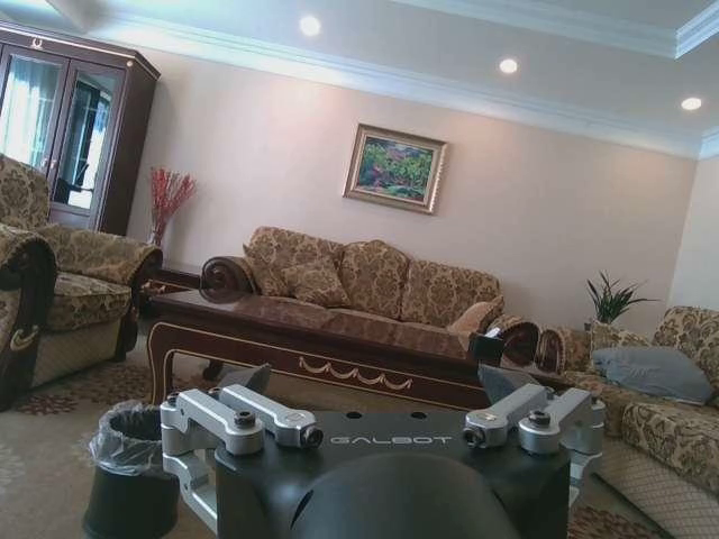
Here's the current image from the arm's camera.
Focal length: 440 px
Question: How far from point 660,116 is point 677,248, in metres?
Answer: ~1.136 metres

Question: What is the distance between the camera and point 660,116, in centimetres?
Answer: ~358.3 centimetres

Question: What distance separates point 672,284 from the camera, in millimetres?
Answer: ~3768 millimetres

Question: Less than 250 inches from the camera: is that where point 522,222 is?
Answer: yes

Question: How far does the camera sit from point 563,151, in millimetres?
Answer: ~3776 millimetres

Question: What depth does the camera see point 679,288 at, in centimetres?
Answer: ~369.0 centimetres

